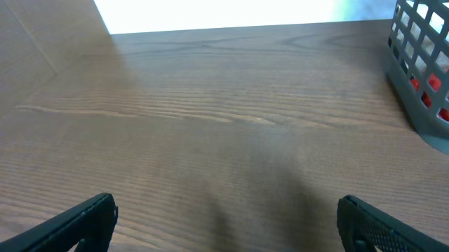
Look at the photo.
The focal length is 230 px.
With respect to the gripper tips, the lateral displacement of the basket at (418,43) is 21.5 cm right.
The remaining forward travel before the fingers are even with the basket is 19.7 cm.
